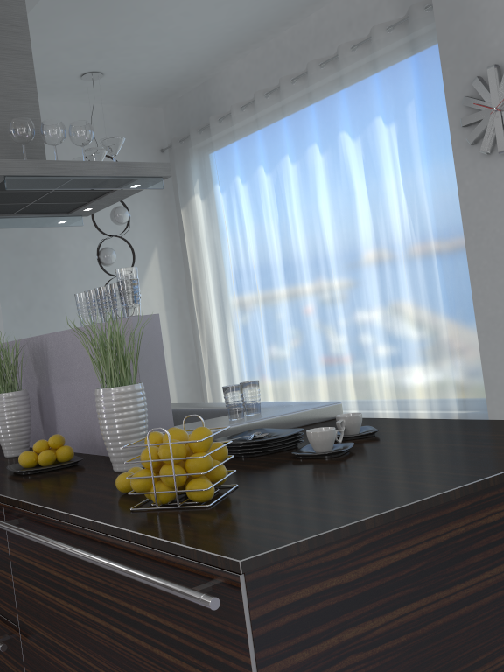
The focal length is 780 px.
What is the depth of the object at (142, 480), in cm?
169.7
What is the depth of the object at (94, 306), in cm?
267.8
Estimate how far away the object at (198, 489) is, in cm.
165.4
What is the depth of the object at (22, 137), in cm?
360.1
